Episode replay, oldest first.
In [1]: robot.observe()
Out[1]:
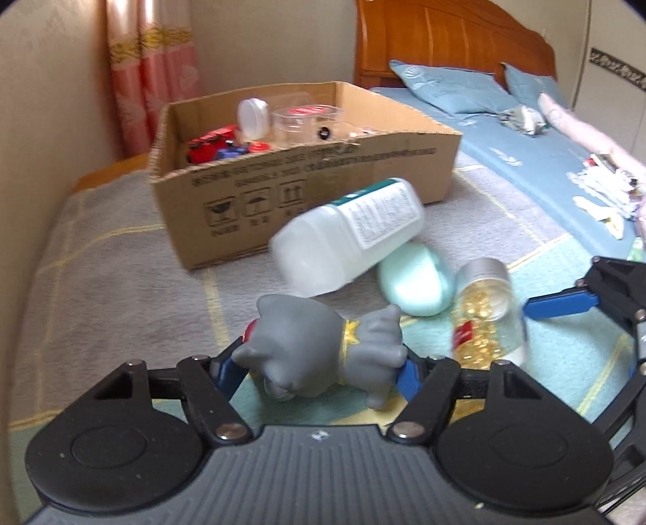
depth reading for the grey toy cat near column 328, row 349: 4.9 inches
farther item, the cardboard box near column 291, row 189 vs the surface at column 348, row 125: the surface at column 348, row 125
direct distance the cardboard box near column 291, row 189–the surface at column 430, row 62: 56.1 inches
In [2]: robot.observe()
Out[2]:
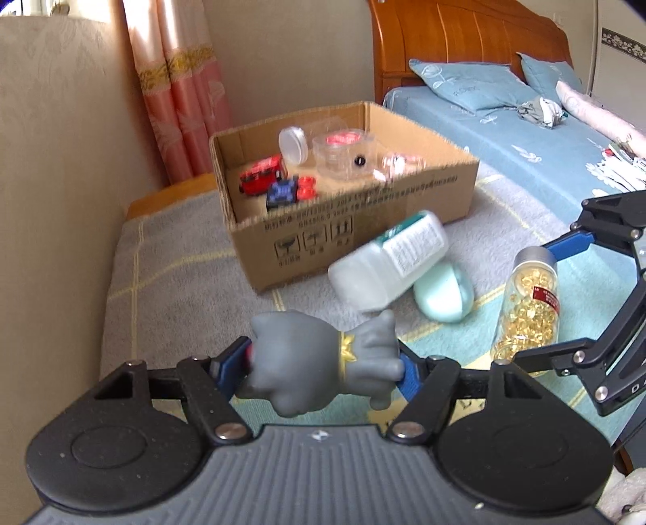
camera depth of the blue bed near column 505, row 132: 30.5 inches
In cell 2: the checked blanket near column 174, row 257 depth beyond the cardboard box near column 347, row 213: 2.5 inches
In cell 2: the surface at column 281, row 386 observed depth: 4.6 inches
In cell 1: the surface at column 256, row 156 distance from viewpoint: 6.6 inches
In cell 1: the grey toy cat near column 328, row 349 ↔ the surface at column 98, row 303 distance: 6.8 inches
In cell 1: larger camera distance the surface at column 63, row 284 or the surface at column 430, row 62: the surface at column 430, row 62
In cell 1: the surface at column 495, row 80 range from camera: 48.9 inches
